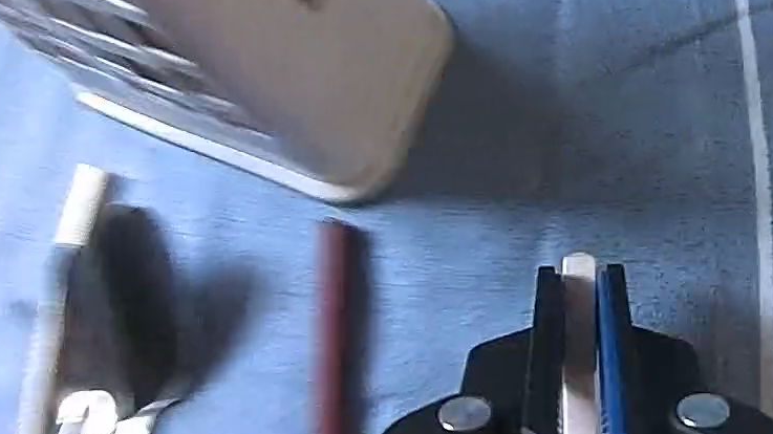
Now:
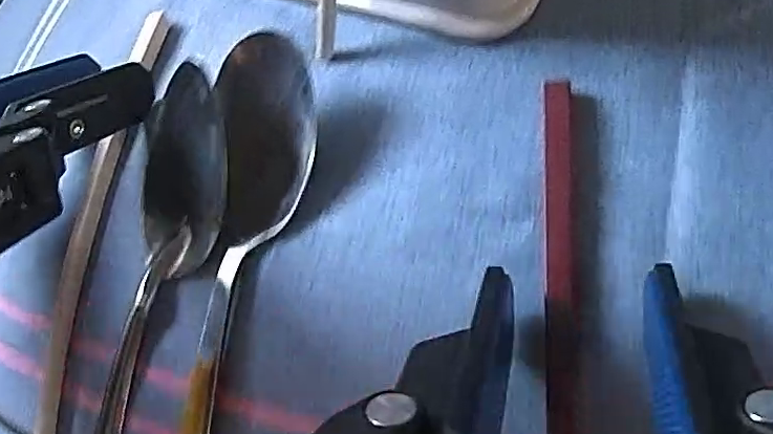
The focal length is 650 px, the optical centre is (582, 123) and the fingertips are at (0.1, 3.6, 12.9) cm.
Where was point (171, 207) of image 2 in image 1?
[84, 371]
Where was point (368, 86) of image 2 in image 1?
[236, 257]
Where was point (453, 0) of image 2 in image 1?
[306, 168]
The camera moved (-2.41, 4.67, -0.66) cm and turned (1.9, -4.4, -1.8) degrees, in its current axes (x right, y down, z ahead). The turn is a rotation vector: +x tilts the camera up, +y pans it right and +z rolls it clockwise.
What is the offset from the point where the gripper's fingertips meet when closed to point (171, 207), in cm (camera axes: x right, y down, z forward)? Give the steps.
In image 1: (84, 371)
Lens distortion: too large to triangulate
Depth by eye ≈ 13.8 cm
Right of the camera ≈ -10.3 cm
Down from the camera ≈ 2.1 cm
From the fingertips = (right, down, depth) - fingertips = (-10.3, 2.1, 13.8) - (0.1, 3.6, 12.9) = (-10.4, -1.5, 0.9) cm
Would the fingertips close on that exact spot? no
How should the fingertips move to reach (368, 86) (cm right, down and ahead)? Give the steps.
In image 1: (236, 257)
Lens distortion: too large to triangulate
Depth by eye ≈ 16.3 cm
Right of the camera ≈ -5.6 cm
Down from the camera ≈ -1.0 cm
From the fingertips = (right, down, depth) - fingertips = (-5.6, -1.0, 16.3) - (0.1, 3.6, 12.9) = (-5.7, -4.6, 3.4) cm
Would the fingertips close on that exact spot? no
